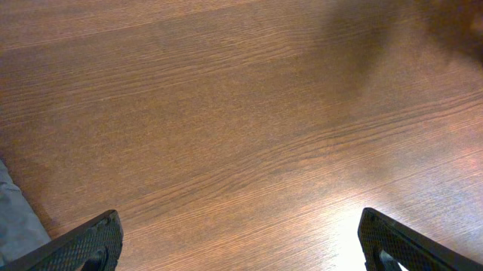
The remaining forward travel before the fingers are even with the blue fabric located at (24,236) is 0.130 m.
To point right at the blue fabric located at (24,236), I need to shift 0.253 m to the left and 0.158 m down.
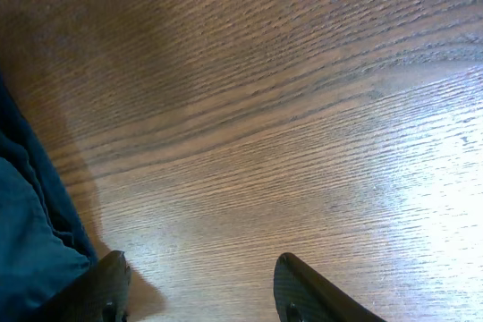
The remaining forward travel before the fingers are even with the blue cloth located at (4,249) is 0.108 m.
